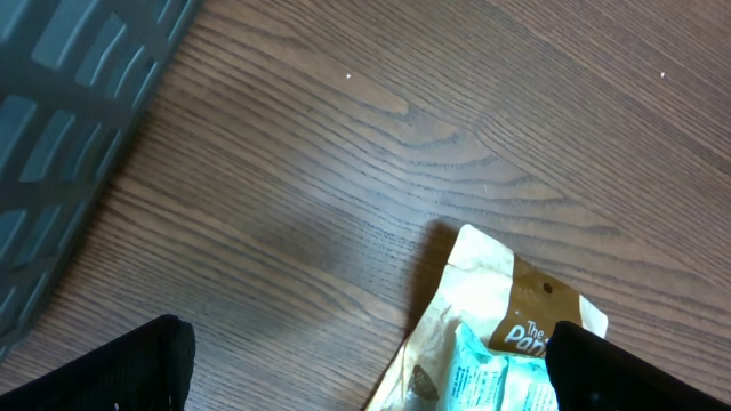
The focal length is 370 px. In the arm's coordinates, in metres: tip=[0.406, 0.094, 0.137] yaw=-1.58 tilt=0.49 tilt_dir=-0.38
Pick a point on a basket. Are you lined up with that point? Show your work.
Basket: pixel (57, 103)
Going straight down, the gripper lands at: (321, 257)
Gap right in the image ≈ -0.092 m
Gap up in the image ≈ 0.064 m
Image right, in the arm's axes = (cos(yaw), sin(yaw)) = (cos(-1.58), sin(-1.58)) = (-0.009, -1.000)
Image up, in the arm's axes = (-sin(yaw), cos(yaw)) = (1.000, -0.009)
Move = gap right × image right + gap up × image up = -0.092 × (-0.009, -1.000) + 0.064 × (1.000, -0.009) = (0.065, 0.091) m
Target = tip + move = (0.406, 0.094) + (0.065, 0.091) = (0.471, 0.185) m
Length of the move = √(0.065² + 0.091²) = 0.112 m
Lined up (within 0.02 m)? 0.112 ≥ 0.02, so no
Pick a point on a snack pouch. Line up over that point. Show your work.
Snack pouch: pixel (501, 303)
Going straight down, the gripper lands at: (321, 257)
Gap right in the image ≈ 0.103 m
Gap up in the image ≈ -0.023 m
Image right, in the arm's axes = (cos(yaw), sin(yaw)) = (cos(-1.58), sin(-1.58)) = (-0.009, -1.000)
Image up, in the arm's axes = (-sin(yaw), cos(yaw)) = (1.000, -0.009)
Move = gap right × image right + gap up × image up = 0.103 × (-0.009, -1.000) + (-0.023) × (1.000, -0.009) = (-0.024, -0.103) m
Target = tip + move = (0.406, 0.094) + (-0.024, -0.103) = (0.382, -0.009) m
Length of the move = √((-0.024)² + (-0.103)²) = 0.106 m
Lined up to begin with (within 0.02 m)? 0.106 ≥ 0.02, so no
